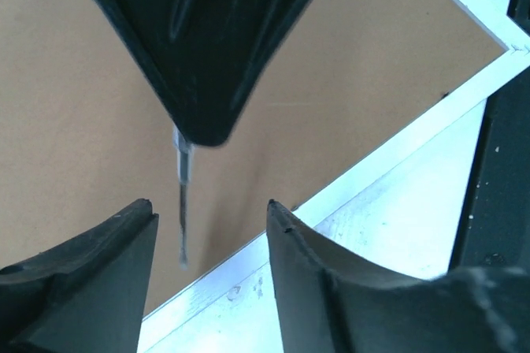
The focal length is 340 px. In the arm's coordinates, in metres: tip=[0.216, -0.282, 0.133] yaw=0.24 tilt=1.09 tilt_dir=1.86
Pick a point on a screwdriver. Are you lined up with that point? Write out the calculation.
Screwdriver: at (183, 171)
Going straight down, the gripper lands at: (225, 220)
Error right in the image ~ -0.032 m
Error up in the image ~ 0.036 m
Image right, in the arm's axes = (cos(yaw), sin(yaw)) = (cos(0.24), sin(0.24)) = (0.971, 0.238)
Image up, in the arm's axes = (-sin(yaw), cos(yaw)) = (-0.238, 0.971)
Move = error right * image right + error up * image up = -0.032 * (0.971, 0.238) + 0.036 * (-0.238, 0.971) = (-0.040, 0.027) m
Target = tip + move = (0.216, -0.282) + (-0.040, 0.027) = (0.176, -0.255) m
Length of the move = sqrt((-0.040)**2 + 0.027**2) = 0.048 m
Lined up (within 0.02 m)? 0.048 >= 0.02, so no
